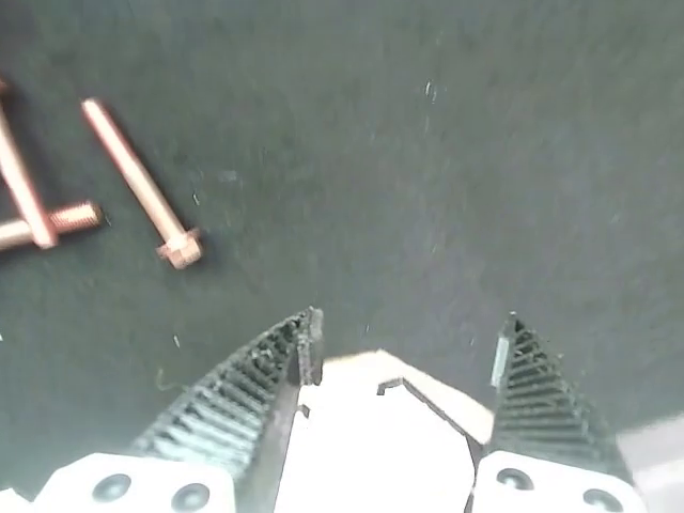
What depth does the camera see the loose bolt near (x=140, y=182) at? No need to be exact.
Approx. 21 cm.
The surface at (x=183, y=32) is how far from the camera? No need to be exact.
Approx. 20 cm.
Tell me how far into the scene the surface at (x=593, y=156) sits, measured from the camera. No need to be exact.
Approx. 21 cm.
